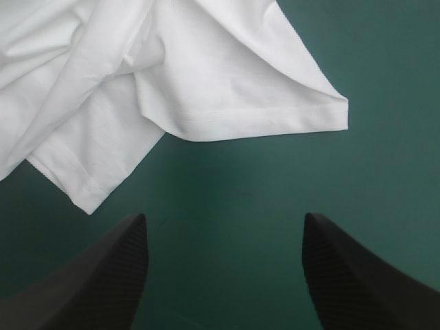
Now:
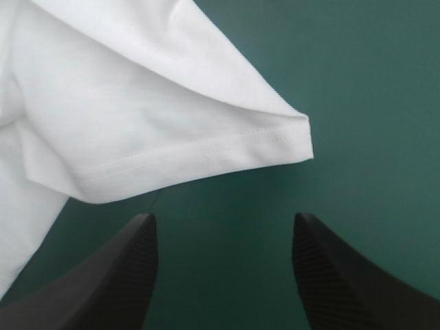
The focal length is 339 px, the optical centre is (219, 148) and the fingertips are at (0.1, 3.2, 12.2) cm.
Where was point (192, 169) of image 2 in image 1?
[258, 128]
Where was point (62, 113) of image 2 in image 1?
[184, 69]
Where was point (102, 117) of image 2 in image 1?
[208, 78]
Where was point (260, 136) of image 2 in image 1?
[312, 109]
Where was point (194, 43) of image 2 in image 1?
[278, 37]
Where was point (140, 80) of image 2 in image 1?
[232, 58]
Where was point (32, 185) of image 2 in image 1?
[136, 123]
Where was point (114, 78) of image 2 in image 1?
[216, 52]
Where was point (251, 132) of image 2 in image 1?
[306, 106]
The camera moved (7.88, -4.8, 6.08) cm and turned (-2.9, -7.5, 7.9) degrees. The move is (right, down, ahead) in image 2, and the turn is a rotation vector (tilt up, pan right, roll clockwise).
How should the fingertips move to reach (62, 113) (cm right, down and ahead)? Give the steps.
In image 1: (184, 69)
Lens distortion: small
With the camera's turn undone = (184, 69) rotated by (2.9, 7.5, -7.9) degrees = (216, 54)
Disparity in x = 216 - 62 = 154 px
Pixels from centre = 216 - 219 = -3 px
Depth = (focal length * move right - pixels from centre * move ahead) / disparity = (339 * 7.88 - (-3) * 6.08) / 154 = (2671.32 - (-18.24)) / 154 = 2689.56 / 154 = 17.5 cm
Right of the camera = (x - centre x) * depth / focal length = (62 - 219) * 17.5 / 339 = -8.1 cm
Down from the camera = (y - centre y) * depth / focal length = (113 - 148) * 17.5 / 339 = -1.8 cm
Offset = (right, down, depth) - fingertips = (-8.1, -1.8, 17.5) - (0.1, 3.2, 12.2) = (-8.2, -5.0, 5.3) cm
Between the fingers? no
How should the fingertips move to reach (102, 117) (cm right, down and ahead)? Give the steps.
In image 1: (208, 78)
Lens distortion: small
With the camera's turn undone = (208, 78) rotated by (2.9, 7.5, -7.9) degrees = (242, 59)
Disparity in x = 242 - 102 = 140 px
Pixels from centre = 242 - 219 = 23 px
Depth = (focal length * move right - pixels from centre * move ahead) / disparity = (339 * 7.88 - 23 * 6.08) / 140 = (2671.32 - 139.84) / 140 = 2531.48 / 140 = 18.1 cm
Right of the camera = (x - centre x) * depth / focal length = (102 - 219) * 18.1 / 339 = -6.2 cm
Down from the camera = (y - centre y) * depth / focal length = (117 - 148) * 18.1 / 339 = -1.7 cm
Offset = (right, down, depth) - fingertips = (-6.2, -1.7, 18.1) - (0.1, 3.2, 12.2) = (-6.3, -4.9, 5.9) cm
Between the fingers? no
